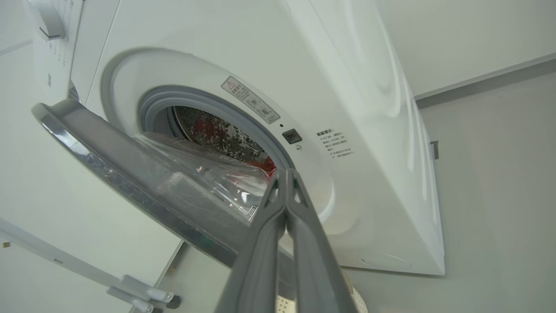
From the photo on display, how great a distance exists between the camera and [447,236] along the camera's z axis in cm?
51.5

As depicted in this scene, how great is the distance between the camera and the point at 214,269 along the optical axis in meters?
0.970

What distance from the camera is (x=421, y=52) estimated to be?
0.663 meters

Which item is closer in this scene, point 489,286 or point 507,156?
point 489,286

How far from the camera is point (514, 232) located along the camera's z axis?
0.440 meters

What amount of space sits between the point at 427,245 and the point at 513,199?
0.317m

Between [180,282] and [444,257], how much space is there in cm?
109.1

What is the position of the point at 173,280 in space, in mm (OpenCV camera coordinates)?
(-533, 566, 1090)

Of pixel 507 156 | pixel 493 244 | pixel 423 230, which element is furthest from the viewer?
pixel 507 156

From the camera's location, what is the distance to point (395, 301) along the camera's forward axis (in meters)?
0.487

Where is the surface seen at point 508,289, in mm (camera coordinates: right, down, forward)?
(446, 230, 383)

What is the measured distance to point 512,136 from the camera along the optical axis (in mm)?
588

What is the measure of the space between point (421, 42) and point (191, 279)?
1.294 m

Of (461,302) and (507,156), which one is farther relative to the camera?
(507,156)

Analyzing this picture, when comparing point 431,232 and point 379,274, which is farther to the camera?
point 379,274

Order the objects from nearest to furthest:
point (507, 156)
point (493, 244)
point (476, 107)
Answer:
point (493, 244) < point (507, 156) < point (476, 107)

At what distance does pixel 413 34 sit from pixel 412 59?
0.248 feet

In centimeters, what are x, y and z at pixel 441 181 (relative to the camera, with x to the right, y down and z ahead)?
(48.3, 3.2, 62.1)

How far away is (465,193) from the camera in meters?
0.559

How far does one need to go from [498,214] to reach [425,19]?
0.557 m

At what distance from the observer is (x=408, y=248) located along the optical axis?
39.3cm

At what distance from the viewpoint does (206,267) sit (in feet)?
3.300

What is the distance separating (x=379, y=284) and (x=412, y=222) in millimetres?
296
